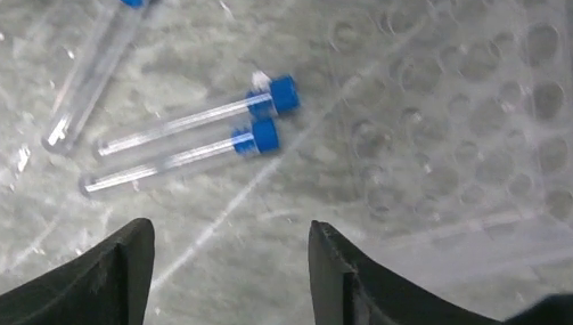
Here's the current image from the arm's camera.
camera to the spot at column 343, row 173 distance pls
Answer in a sentence.

The camera is separated from the spot at column 343, row 173 by 20.8 cm.

Distance of the spot at column 152, row 209 from the lens? Answer in a sentence.

The estimated depth of the spot at column 152, row 209 from the camera is 20.9 cm.

Give me the depth of the spot at column 522, row 208. Answer in a sentence.

The depth of the spot at column 522, row 208 is 21.5 cm.

